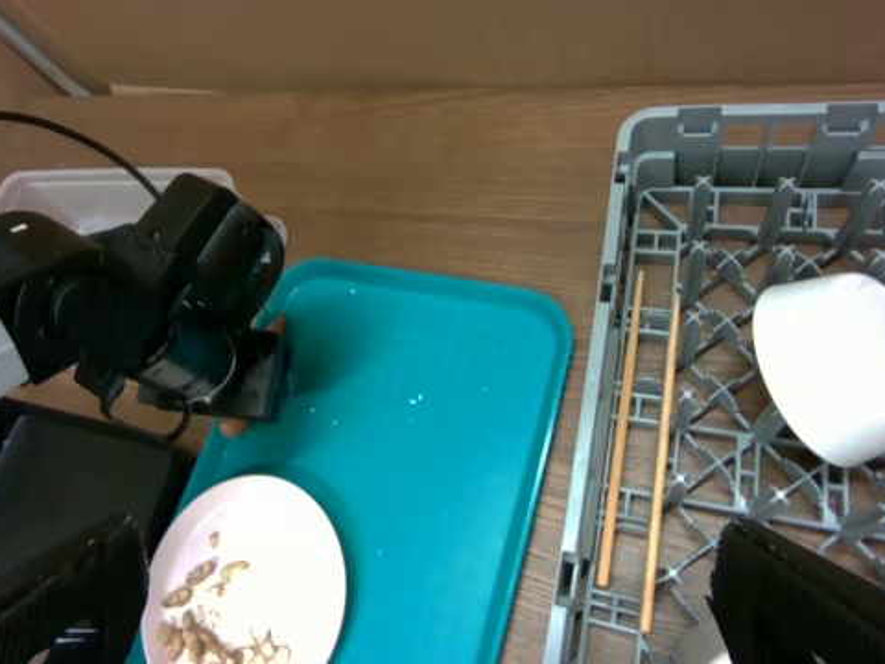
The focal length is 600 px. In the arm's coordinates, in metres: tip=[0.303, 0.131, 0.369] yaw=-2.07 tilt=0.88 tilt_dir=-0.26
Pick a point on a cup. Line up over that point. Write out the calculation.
Cup: pixel (845, 351)
Spot straight below the gripper: (568, 582)
Gap right in the image ≈ 0.161 m
Gap up in the image ≈ 0.116 m
Image right, in the arm's axes = (cos(yaw), sin(yaw)) = (cos(-2.07), sin(-2.07)) = (-0.479, -0.878)
Image up, in the arm's axes = (-sin(yaw), cos(yaw)) = (0.878, -0.479)
Move = gap right × image right + gap up × image up = 0.161 × (-0.479, -0.878) + 0.116 × (0.878, -0.479) = (0.025, -0.197) m
Target = tip + move = (0.303, 0.131) + (0.025, -0.197) = (0.328, -0.066) m
Distance to move = √(0.025² + (-0.197)²) = 0.199 m
Lined up before the move (within 0.02 m)? 0.199 ≥ 0.02, so no
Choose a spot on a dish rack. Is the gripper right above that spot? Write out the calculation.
Dish rack: pixel (778, 192)
Spot straight below the gripper: (568, 582)
Gap right in the image ≈ 0.167 m
Gap up in the image ≈ 0.254 m
Image right, in the arm's axes = (cos(yaw), sin(yaw)) = (cos(-2.07), sin(-2.07)) = (-0.479, -0.878)
Image up, in the arm's axes = (-sin(yaw), cos(yaw)) = (0.878, -0.479)
Move = gap right × image right + gap up × image up = 0.167 × (-0.479, -0.878) + 0.254 × (0.878, -0.479) = (0.143, -0.268) m
Target = tip + move = (0.303, 0.131) + (0.143, -0.268) = (0.446, -0.137) m
Distance to move = √(0.143² + (-0.268)²) = 0.304 m
Lined up (within 0.02 m)? 0.304 ≥ 0.02, so no
